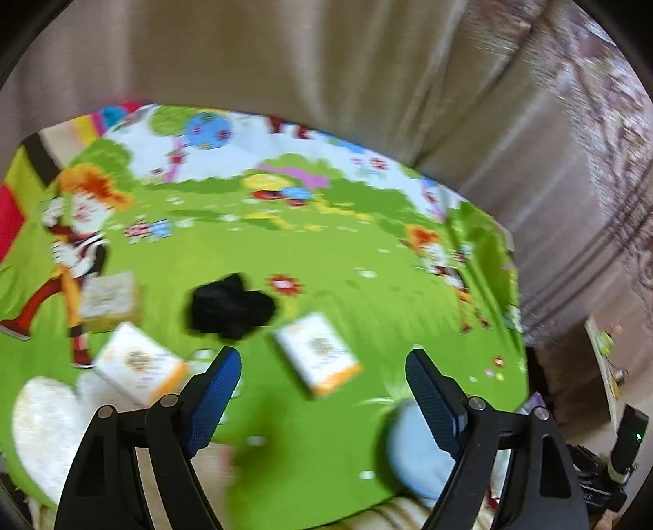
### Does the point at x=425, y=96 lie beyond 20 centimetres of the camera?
yes

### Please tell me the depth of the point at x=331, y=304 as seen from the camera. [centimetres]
~29.6 centimetres

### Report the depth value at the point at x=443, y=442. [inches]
~2.6 inches

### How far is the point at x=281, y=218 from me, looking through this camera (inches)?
~14.1 inches

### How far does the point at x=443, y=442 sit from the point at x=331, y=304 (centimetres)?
~23.4 centimetres

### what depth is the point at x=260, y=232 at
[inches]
~12.8 inches

